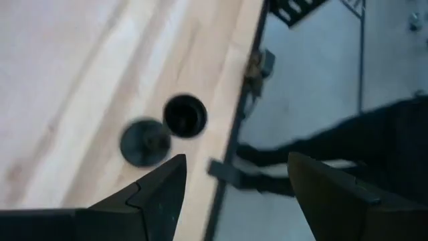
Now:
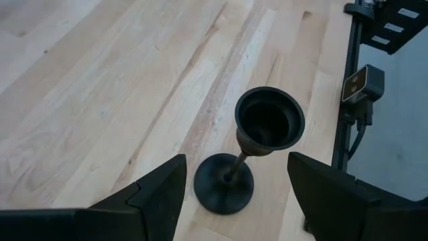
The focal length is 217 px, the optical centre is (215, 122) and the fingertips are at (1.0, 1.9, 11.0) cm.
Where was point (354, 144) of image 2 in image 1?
[249, 110]
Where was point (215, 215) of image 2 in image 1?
[138, 169]
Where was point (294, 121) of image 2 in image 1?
[201, 118]
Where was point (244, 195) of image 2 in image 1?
[162, 152]
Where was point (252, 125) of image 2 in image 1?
[174, 114]
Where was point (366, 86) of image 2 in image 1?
[261, 67]
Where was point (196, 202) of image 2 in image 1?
[122, 159]
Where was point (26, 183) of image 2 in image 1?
out of view
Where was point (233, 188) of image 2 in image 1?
[154, 149]
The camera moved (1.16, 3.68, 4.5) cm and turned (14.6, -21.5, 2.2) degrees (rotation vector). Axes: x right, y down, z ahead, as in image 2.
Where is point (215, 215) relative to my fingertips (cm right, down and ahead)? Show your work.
In image 1: (138, 169)
Lens distortion: small
With the camera's turn undone = (138, 169) rotated by (-14.6, 21.5, -2.2) degrees = (223, 229)
Shift in y = 229 - 215 = 14 px
Pixels from centre = 229 - 122 = 107 px
Depth = (focal length * move down - pixels from centre * move ahead) / shift = (217 * 3.68 - 107 * 4.5) / 14 = (798.56 - 481.5) / 14 = 317.06 / 14 = 22.6 cm
Right of the camera = (x - centre x) * depth / focal length = (215 - 215) * 22.6 / 217 = 0.0 cm
Down from the camera = (y - centre y) * depth / focal length = (215 - 122) * 22.6 / 217 = 9.7 cm
From the fingertips = (right, down, depth) - fingertips = (0.0, 9.7, 22.6) - (1.0, 1.9, 11.0) = (-1.0, 7.8, 11.6) cm
Between the fingers? no
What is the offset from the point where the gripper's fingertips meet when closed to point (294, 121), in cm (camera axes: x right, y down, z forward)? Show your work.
In image 1: (201, 118)
Lens distortion: small
With the camera's turn undone = (201, 118) rotated by (-14.6, 21.5, -2.2) degrees = (287, 175)
Shift in y = 175 - 121 = 54 px
Pixels from centre = 175 - 122 = 53 px
Depth = (focal length * move down - pixels from centre * move ahead) / shift = (217 * 3.68 - 53 * 4.5) / 54 = (798.56 - 238.5) / 54 = 560.06 / 54 = 10.4 cm
Right of the camera = (x - centre x) * depth / focal length = (294 - 215) * 10.4 / 217 = 3.8 cm
Down from the camera = (y - centre y) * depth / focal length = (121 - 122) * 10.4 / 217 = 0.0 cm
From the fingertips = (right, down, depth) - fingertips = (3.8, 0.0, 10.4) - (1.0, 1.9, 11.0) = (2.8, -1.9, -0.6) cm
Between the fingers? no
